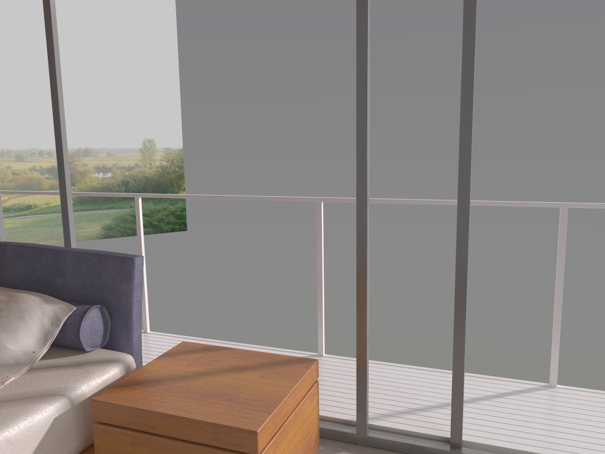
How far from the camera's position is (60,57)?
65.3ft

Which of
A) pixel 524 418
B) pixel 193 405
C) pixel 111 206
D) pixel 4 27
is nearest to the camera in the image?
pixel 193 405

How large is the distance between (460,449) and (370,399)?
0.56 metres

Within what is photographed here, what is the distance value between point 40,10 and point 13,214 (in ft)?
25.2

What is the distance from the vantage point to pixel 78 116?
20.5m

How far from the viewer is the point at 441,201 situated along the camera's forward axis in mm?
2912

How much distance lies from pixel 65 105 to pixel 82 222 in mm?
4595

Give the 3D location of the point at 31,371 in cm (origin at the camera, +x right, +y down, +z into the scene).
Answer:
(-102, 55, 198)

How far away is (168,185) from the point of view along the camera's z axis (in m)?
22.6

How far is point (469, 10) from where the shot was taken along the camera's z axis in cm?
205

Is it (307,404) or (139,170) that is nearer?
(307,404)

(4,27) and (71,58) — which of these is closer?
(4,27)

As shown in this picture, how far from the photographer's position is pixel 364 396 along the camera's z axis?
242cm

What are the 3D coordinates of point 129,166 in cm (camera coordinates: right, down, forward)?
(-717, -251, 2168)

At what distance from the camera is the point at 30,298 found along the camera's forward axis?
219 centimetres

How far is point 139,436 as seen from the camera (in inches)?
67.8

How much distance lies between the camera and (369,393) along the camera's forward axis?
2.81 meters

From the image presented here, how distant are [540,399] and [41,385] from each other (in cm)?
235

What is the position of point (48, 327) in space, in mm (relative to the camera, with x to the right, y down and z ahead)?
(-1024, 406, 2113)

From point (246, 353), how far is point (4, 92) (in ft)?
68.2

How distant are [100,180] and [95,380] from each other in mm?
20774

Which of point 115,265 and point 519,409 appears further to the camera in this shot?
point 519,409

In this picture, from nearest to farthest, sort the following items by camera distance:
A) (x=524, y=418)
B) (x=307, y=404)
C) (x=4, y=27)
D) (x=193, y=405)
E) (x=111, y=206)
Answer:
(x=193, y=405) < (x=307, y=404) < (x=524, y=418) < (x=4, y=27) < (x=111, y=206)
